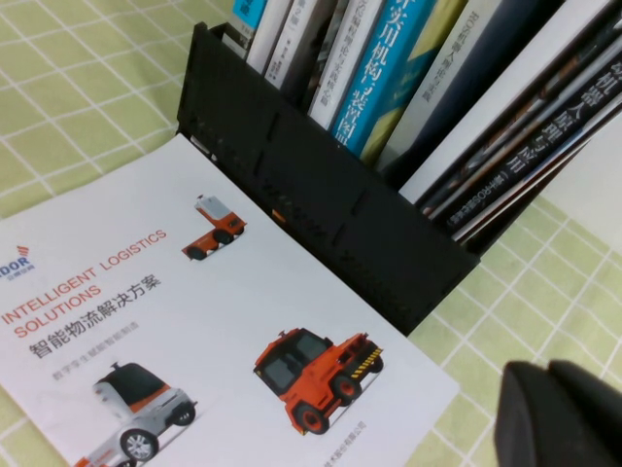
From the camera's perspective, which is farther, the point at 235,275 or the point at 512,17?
the point at 235,275

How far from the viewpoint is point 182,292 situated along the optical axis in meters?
0.390

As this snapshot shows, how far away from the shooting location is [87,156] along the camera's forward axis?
441mm

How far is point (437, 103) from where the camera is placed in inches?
14.90

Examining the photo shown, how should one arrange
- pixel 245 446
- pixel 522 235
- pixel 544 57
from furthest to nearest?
pixel 522 235 → pixel 245 446 → pixel 544 57

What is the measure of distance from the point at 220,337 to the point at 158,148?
0.169 m

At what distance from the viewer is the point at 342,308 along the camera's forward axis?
421 mm

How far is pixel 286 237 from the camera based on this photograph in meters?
0.444

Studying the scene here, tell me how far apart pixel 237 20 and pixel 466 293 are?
0.876 ft

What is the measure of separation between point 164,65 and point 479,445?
15.98 inches

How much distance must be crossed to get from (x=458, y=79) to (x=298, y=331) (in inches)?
7.58

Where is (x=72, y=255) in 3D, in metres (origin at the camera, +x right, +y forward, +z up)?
(-0.149, 0.382, -0.009)

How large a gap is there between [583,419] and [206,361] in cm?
29.9

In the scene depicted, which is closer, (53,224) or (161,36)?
(53,224)

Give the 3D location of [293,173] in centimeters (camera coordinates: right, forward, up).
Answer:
(-0.7, 41.2, 4.8)

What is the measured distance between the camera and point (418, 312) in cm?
40.3

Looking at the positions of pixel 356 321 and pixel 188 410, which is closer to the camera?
pixel 188 410

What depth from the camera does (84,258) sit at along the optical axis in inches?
15.08

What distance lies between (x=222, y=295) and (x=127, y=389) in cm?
8.9

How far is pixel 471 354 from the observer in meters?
0.433

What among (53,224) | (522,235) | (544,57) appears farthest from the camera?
(522,235)

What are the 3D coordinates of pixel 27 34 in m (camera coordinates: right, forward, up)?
(-0.235, 0.505, 0.176)

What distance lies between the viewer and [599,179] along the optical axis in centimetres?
54.0
